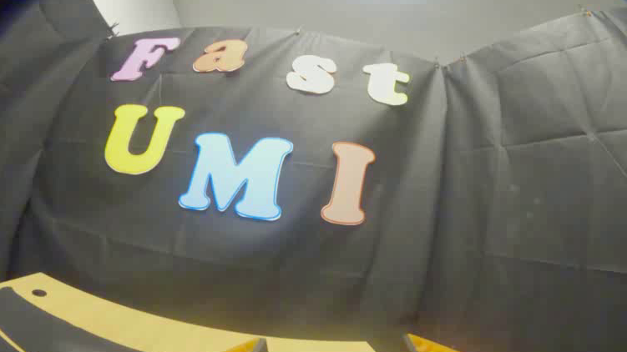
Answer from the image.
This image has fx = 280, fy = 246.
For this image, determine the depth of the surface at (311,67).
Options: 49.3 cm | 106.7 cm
106.7 cm

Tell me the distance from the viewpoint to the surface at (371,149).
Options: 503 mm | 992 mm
992 mm

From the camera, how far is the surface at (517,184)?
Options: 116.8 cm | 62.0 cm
62.0 cm

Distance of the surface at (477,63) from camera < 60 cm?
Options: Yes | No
No

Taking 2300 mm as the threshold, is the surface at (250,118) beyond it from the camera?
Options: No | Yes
No

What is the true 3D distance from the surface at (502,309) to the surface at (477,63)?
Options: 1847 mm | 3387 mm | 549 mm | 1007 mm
1007 mm

